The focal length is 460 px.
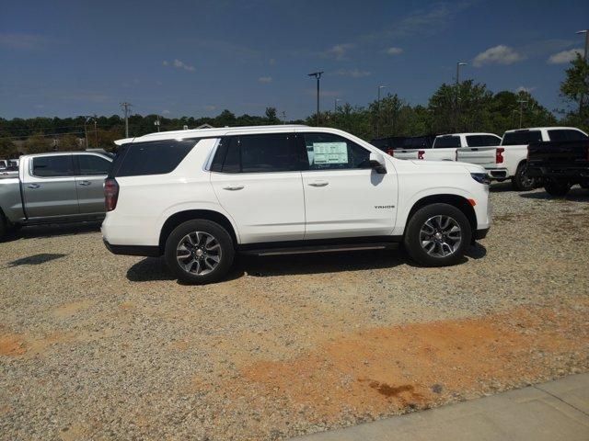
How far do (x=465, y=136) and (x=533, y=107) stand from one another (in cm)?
4860

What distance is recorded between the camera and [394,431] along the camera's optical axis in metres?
2.74

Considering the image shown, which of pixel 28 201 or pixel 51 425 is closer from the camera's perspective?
pixel 51 425

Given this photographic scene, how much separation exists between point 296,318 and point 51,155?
809 centimetres

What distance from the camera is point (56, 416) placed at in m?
3.07

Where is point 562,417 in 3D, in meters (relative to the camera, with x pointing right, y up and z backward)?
(1.62, -1.19, -2.79)

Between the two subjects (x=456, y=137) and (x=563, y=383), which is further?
(x=456, y=137)

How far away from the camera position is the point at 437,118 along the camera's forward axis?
3434 cm

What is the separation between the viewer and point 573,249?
6.79 meters

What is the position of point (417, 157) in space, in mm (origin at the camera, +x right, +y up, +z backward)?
(4371, 2243, -16500)

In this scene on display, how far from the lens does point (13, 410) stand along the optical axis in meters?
3.17

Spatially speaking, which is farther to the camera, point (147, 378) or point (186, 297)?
point (186, 297)

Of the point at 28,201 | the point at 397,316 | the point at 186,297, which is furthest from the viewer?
the point at 28,201

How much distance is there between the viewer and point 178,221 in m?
5.72

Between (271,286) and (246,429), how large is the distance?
2.80 m

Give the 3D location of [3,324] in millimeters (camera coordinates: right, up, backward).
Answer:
(-3007, -1079, -4789)

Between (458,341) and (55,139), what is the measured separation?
88426 mm

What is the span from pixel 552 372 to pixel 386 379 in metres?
1.20

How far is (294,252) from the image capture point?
225 inches

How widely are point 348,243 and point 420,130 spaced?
3594 centimetres

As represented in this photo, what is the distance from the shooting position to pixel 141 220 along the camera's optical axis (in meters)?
5.54

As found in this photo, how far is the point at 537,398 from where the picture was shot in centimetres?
301

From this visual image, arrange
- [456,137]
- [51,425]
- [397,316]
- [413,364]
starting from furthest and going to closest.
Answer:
1. [456,137]
2. [397,316]
3. [413,364]
4. [51,425]
